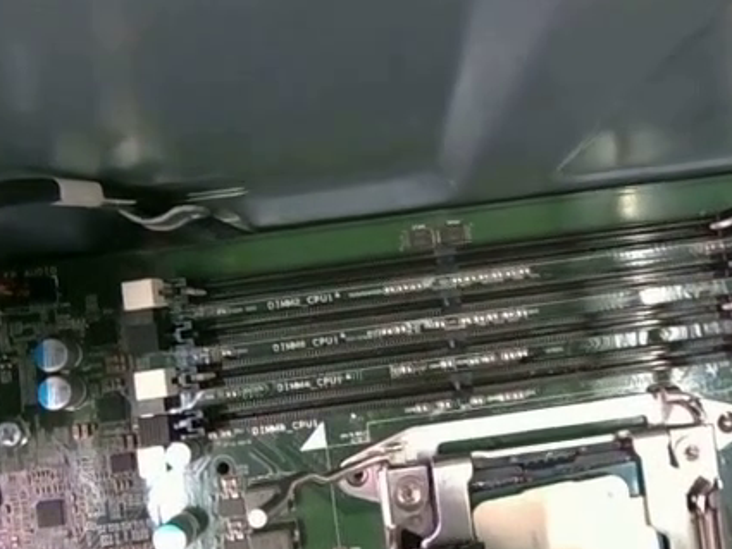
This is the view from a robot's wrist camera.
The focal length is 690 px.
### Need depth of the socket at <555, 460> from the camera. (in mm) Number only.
161

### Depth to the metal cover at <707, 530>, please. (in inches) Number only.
6.1

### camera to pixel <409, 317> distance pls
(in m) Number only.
0.168

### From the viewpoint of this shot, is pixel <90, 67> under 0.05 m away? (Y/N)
N

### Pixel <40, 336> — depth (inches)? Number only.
6.8

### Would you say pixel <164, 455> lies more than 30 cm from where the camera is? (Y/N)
N

